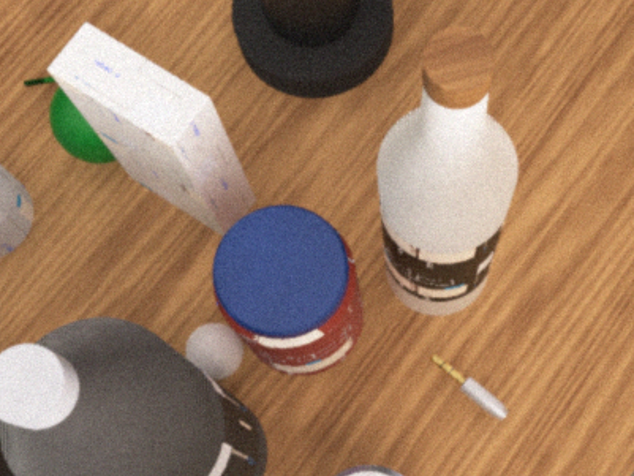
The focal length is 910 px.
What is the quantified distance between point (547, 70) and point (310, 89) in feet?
0.61

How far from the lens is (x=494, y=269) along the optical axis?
66.0 centimetres

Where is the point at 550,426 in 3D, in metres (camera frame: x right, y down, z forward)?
(0.164, 0.132, 0.620)

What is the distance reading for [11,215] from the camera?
2.194 feet

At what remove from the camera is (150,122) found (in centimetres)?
53.4

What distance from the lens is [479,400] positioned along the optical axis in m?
0.62

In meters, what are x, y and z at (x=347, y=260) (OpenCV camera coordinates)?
(0.018, 0.013, 0.542)

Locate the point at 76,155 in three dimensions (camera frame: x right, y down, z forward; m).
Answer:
(-0.172, -0.058, 0.680)

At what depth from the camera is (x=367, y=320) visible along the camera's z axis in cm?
65.7

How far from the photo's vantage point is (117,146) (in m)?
0.63

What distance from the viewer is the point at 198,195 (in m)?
0.61

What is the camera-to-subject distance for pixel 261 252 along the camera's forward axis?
0.55m

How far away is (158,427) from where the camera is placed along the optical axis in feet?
1.30
